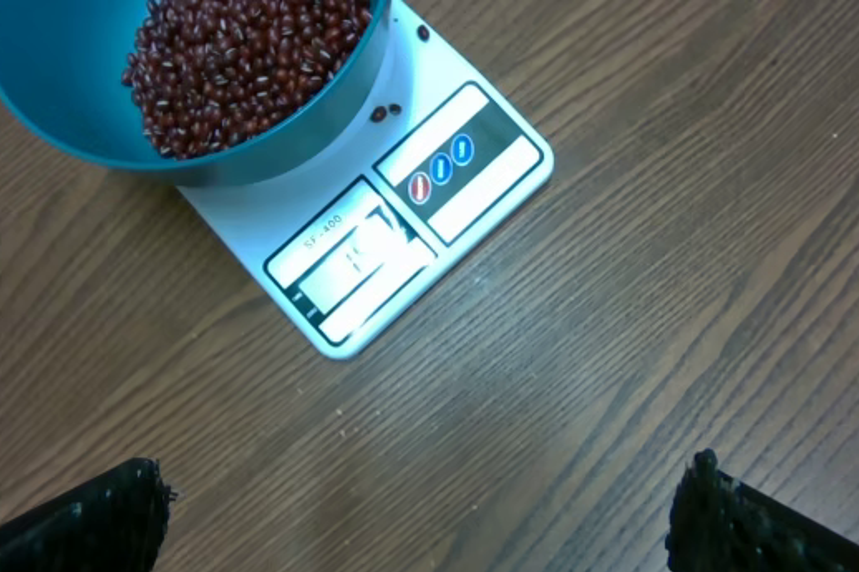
The gap from the gripper tips to the white scale at [350, 231] is around 0.186 m.
Taken left-right from the claw, the blue bowl at [55, 43] is located 0.163 m to the left.
The axial distance from the jaws to the blue bowl at [55, 43] is 0.188 m.
The gripper-frame vertical offset from the gripper line to the blue bowl at [55, 43] comes out to 0.070 m up.
